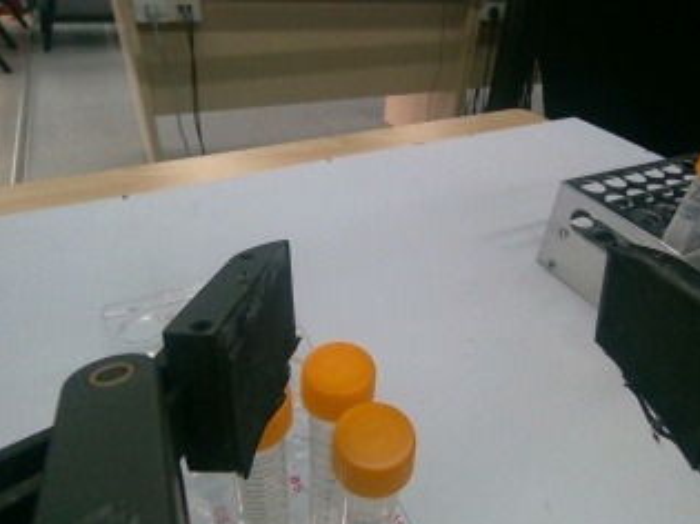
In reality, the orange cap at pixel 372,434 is 0.02m wide.
